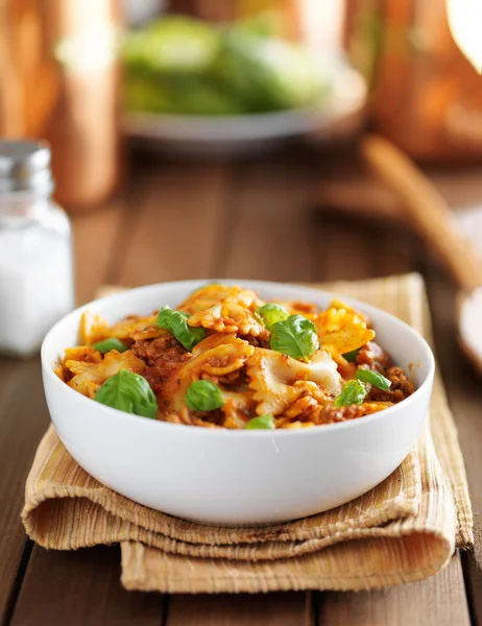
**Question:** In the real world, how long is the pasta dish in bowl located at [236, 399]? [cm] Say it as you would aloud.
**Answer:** seventeen centimetres

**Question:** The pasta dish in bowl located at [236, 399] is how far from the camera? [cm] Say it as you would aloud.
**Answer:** sixty-four centimetres

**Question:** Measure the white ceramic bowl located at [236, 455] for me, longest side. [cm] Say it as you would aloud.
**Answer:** fifteen centimetres

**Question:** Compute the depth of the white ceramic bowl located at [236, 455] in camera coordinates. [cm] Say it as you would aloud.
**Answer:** sixty-one centimetres

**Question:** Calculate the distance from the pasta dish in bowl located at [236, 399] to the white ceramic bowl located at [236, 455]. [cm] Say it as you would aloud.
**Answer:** four centimetres

